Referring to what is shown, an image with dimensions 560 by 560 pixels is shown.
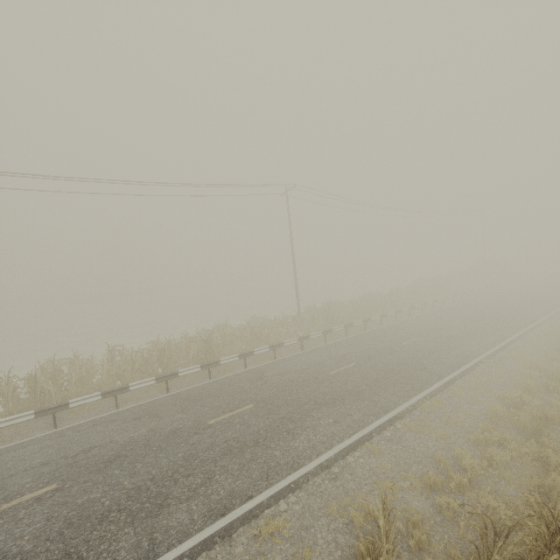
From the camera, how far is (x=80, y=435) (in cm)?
952

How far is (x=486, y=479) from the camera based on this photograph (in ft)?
22.5

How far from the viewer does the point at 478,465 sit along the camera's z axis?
7.31m

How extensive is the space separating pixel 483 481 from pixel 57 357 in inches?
1067

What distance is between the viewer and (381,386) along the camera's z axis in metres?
11.5

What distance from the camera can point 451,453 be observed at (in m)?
7.77

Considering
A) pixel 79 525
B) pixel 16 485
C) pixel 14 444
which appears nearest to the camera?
pixel 79 525

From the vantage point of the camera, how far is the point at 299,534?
19.0 feet

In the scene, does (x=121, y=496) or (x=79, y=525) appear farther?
(x=121, y=496)

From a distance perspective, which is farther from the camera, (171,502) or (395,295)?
(395,295)

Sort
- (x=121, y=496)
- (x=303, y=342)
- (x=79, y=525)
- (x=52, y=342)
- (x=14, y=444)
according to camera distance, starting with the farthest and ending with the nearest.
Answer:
(x=52, y=342), (x=303, y=342), (x=14, y=444), (x=121, y=496), (x=79, y=525)

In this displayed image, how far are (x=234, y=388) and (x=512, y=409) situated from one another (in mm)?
10117

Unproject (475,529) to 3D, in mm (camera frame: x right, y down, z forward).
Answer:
(3961, 5060, 5672)

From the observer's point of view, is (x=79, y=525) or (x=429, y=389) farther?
(x=429, y=389)

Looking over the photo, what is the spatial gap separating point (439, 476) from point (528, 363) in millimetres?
10324

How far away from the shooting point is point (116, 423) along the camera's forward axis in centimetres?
1012

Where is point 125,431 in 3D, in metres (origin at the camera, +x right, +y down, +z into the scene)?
(-5.22, 5.13, 9.46)

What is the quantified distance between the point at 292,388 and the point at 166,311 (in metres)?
34.8

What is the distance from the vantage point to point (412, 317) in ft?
77.2

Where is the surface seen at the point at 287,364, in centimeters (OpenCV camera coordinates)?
(39, 442, 1466)

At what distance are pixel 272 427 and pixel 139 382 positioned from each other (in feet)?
20.6
